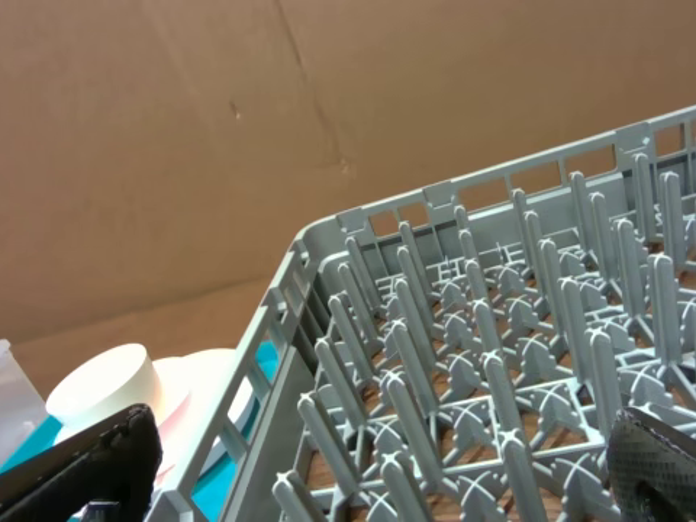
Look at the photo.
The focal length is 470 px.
Operator: distance from camera to the spot at column 65, row 212?
a: 112.5 centimetres b: 72.3 centimetres
Robot: b
Operator: Between the spot at column 144, row 273 and the spot at column 396, row 145, what's closest to the camera?
a: the spot at column 396, row 145 b: the spot at column 144, row 273
Robot: a
Operator: What's the depth to the spot at column 32, row 134?
a: 66.7 centimetres b: 135.7 centimetres c: 275.8 centimetres d: 560.9 centimetres
Robot: a
Operator: Let me know the depth of the spot at column 595, row 470.
a: 34.1 centimetres b: 71.6 centimetres c: 49.4 centimetres d: 23.5 centimetres
Robot: d
Operator: From where this photo was taken, how far away is the spot at column 651, row 363?
a: 59.3 centimetres b: 28.1 centimetres c: 13.3 centimetres d: 125.0 centimetres
Robot: b
Operator: Report the depth value at the spot at column 83, row 300.
a: 80.7 centimetres b: 221.8 centimetres c: 133.8 centimetres
Robot: a
Operator: Let me check the distance from the spot at column 32, row 134 to the spot at column 595, row 470.
a: 36.7 centimetres b: 75.9 centimetres c: 157.0 centimetres
Robot: b
